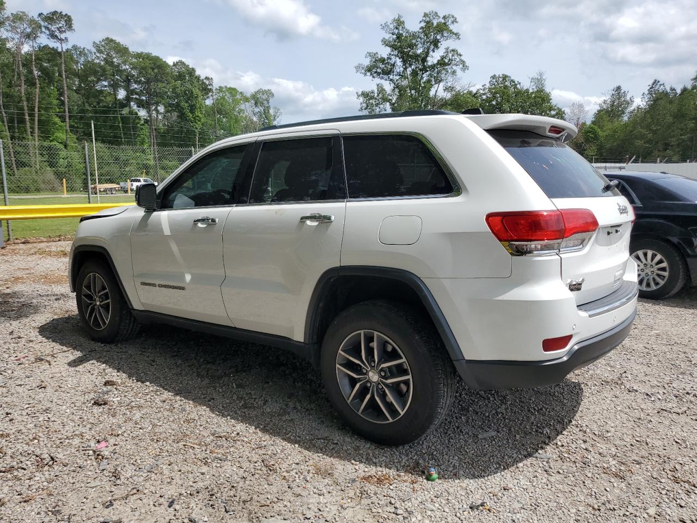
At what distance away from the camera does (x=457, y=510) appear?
241 cm

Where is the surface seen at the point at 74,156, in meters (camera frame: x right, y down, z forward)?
(-14.07, -5.41, 25.39)

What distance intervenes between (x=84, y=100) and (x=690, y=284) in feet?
251

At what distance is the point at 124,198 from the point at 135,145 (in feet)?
114

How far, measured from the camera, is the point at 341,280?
301 cm

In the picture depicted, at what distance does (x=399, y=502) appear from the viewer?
2475 millimetres

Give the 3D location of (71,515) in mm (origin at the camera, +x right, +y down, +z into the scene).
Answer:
(-1341, 1227, 2391)

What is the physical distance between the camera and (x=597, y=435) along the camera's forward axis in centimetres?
310

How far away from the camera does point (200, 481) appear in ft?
8.68

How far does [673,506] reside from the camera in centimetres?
241

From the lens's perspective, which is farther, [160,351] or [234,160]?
[160,351]

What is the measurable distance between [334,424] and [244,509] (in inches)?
36.5

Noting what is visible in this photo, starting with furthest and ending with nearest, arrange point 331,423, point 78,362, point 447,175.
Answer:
point 78,362
point 331,423
point 447,175

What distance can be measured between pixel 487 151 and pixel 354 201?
821 mm

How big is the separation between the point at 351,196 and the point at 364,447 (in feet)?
4.97

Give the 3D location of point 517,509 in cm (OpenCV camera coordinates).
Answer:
(82, 121, 240)

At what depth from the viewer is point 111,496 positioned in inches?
99.8

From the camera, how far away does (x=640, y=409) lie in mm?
3445

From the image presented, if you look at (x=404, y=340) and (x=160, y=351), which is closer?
(x=404, y=340)

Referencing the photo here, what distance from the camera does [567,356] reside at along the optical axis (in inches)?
98.7

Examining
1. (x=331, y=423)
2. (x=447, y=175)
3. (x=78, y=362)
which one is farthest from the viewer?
(x=78, y=362)

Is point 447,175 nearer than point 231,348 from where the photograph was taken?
Yes

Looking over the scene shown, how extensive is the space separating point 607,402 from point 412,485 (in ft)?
5.87
